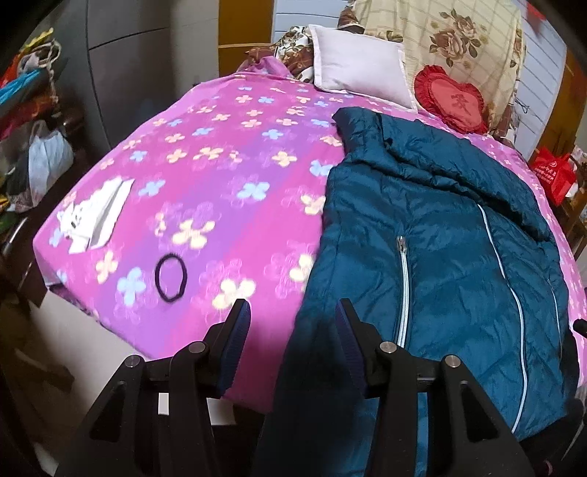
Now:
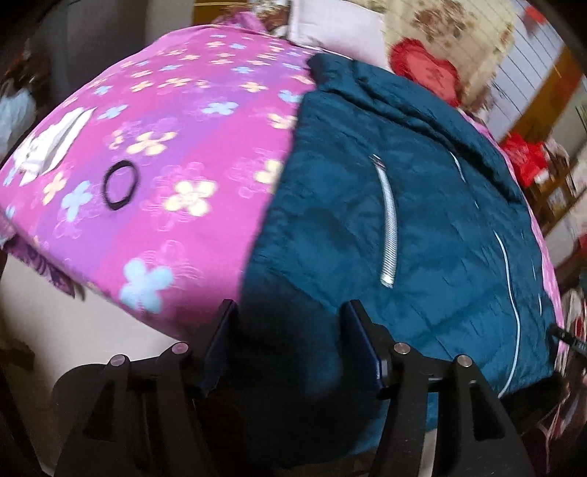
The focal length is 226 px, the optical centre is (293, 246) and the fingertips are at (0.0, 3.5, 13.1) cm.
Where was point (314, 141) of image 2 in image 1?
[340, 233]
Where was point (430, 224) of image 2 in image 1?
[442, 313]
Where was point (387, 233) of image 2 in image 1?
[398, 333]
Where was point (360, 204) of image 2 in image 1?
[379, 304]
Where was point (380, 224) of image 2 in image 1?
[394, 324]
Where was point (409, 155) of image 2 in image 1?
[433, 228]
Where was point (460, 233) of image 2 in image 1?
[473, 314]
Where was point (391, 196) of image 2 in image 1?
[408, 288]
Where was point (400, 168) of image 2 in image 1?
[421, 246]
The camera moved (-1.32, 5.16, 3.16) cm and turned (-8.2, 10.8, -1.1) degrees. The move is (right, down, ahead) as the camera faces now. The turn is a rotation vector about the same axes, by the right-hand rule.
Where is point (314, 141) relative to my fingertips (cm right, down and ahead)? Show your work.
Match in image 1: (340, 233)
Lens distortion: too large to triangulate
Estimated depth ~ 17.1 cm
Right of the camera ~ 1.7 cm
Down from the camera ~ -8.6 cm
From the fingertips = (right, down, depth) - fingertips = (1.7, -8.6, 17.1) - (0.0, 3.5, 13.1) = (1.7, -12.1, 4.0) cm
Between the fingers? no
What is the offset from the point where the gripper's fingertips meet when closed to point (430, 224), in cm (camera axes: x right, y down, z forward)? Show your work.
Match in image 1: (442, 313)
Lens distortion: too large to triangulate
Estimated depth ~ 15.1 cm
Right of the camera ~ 10.6 cm
Down from the camera ~ -1.7 cm
From the fingertips = (right, down, depth) - fingertips = (10.6, -1.7, 15.1) - (0.0, 3.5, 13.1) = (10.6, -5.2, 2.0) cm
Between the fingers? no
